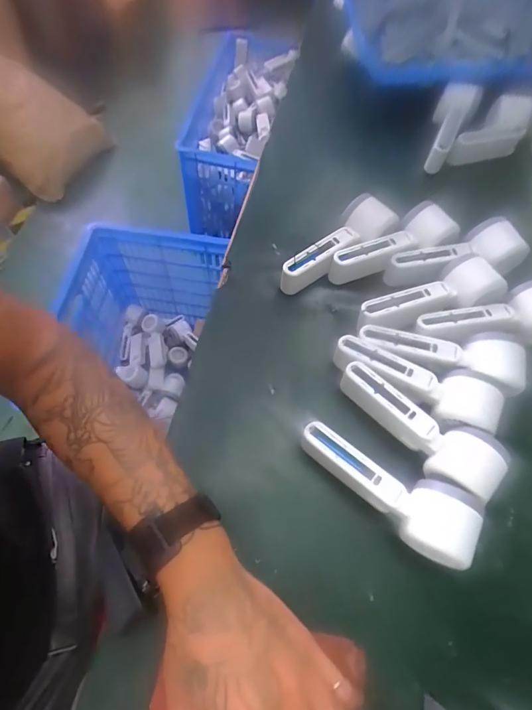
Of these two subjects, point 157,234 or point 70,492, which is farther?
point 157,234

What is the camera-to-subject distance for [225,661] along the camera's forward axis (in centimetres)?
23.4

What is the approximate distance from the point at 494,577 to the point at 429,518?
0.085 meters

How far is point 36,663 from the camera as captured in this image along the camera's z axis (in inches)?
15.25

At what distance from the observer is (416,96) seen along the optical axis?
23.04 inches

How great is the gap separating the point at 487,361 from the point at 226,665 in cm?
33.9

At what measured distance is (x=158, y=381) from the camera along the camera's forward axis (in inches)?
41.09

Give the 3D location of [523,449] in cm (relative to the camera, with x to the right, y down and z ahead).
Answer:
(25.9, 9.5, 39.2)

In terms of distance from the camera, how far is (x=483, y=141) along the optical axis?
0.546 metres

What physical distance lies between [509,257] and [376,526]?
0.341 m

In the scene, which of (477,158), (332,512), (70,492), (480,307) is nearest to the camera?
(332,512)

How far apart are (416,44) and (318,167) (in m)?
0.227

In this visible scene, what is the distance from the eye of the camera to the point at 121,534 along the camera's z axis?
29.6cm

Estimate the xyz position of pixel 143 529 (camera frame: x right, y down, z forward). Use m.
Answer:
(-0.088, 0.125, 0.280)

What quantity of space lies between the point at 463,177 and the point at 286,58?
0.722 meters

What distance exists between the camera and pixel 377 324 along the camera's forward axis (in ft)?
1.356

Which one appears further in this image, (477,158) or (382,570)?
(477,158)

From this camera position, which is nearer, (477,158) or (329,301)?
(329,301)

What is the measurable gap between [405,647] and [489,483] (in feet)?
0.500

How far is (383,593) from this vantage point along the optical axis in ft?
1.117

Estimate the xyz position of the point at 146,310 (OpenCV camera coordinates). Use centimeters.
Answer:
(-34.0, -12.7, 110.9)

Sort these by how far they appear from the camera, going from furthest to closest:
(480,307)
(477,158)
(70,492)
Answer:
(477,158)
(70,492)
(480,307)

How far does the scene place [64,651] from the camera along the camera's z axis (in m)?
0.414
